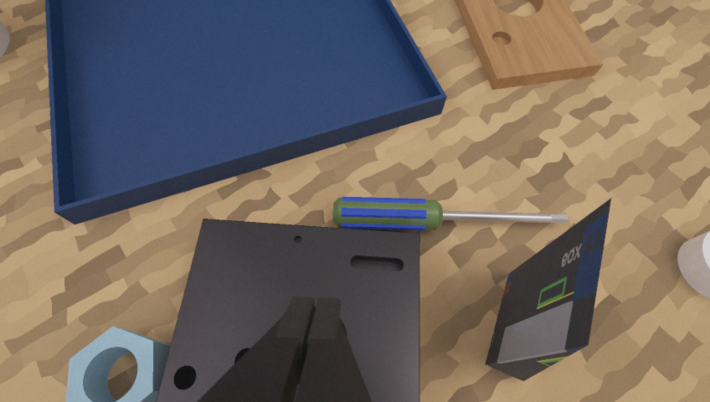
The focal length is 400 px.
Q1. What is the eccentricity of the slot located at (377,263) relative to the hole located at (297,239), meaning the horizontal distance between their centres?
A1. 4cm

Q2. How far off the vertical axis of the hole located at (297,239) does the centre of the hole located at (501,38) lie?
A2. 21cm

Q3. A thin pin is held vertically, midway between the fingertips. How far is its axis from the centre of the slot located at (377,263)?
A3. 4cm

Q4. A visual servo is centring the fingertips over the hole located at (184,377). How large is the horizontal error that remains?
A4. 6cm

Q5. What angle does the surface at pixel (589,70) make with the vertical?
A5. 0°

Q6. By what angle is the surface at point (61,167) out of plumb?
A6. 1°

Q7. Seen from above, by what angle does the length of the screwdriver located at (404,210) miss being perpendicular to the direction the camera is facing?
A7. 2°

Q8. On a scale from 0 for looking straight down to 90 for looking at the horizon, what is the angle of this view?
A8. 26°

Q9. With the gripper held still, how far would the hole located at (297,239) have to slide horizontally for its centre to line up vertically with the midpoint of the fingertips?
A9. 5cm

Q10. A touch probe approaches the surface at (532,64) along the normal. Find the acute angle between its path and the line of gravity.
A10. 0°

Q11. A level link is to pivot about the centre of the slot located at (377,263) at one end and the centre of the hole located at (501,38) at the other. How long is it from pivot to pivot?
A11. 20cm

